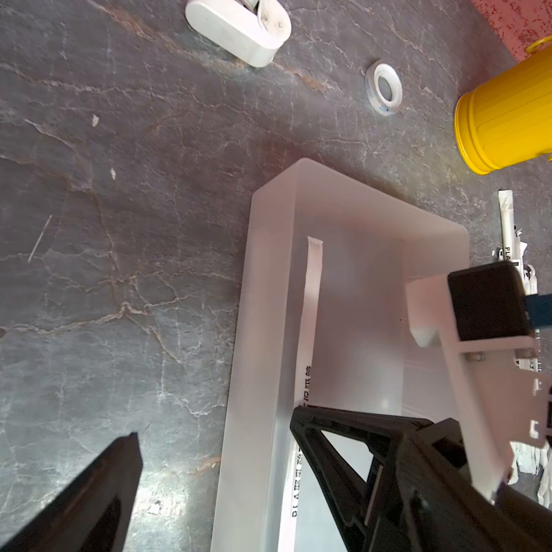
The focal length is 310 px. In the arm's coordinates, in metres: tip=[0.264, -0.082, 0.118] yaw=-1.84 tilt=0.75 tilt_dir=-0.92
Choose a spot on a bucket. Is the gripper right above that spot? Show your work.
Bucket: pixel (538, 112)
Where the gripper would land: (178, 377)
Error right in the image: about 0.313 m
Error up in the image: about 0.213 m
Image right, in the arm's axes = (cos(yaw), sin(yaw)) = (cos(-1.84), sin(-1.84)) = (-0.266, -0.964)
Image up, in the arm's axes = (-sin(yaw), cos(yaw)) = (0.964, -0.266)
Move = error right * image right + error up * image up = 0.313 * (-0.266, -0.964) + 0.213 * (0.964, -0.266) = (0.122, -0.358) m
Goal = tip + move = (0.264, -0.082) + (0.122, -0.358) = (0.386, -0.440) m
Length of the move = sqrt(0.122^2 + (-0.358)^2) = 0.378 m
Lined up (within 0.02 m)? 0.378 >= 0.02, so no
